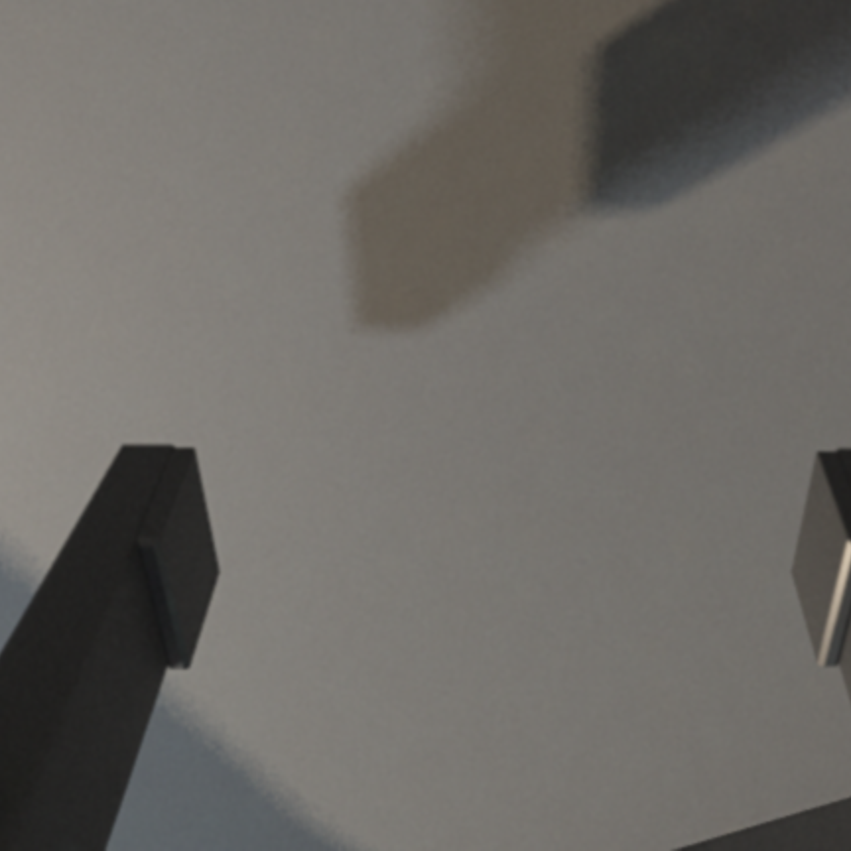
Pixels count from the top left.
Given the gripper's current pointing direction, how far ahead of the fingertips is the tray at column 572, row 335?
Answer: 2.4 cm
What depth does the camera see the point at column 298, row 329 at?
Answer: 13.1 cm
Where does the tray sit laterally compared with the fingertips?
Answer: right by 0.8 cm
